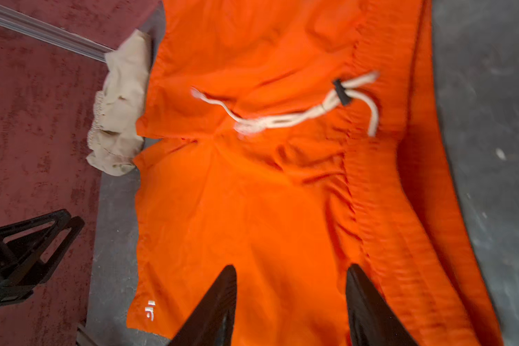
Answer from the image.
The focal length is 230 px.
is the gripper right of the orange shorts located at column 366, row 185
no

Horizontally speaking, is the white drawstring right of the tool tip?
no

Can you tell how far the orange shorts is from the camera?
About 18.2 cm from the camera.

What depth would a depth sensor at the camera report for the white drawstring?
I'd estimate 28.4 cm.

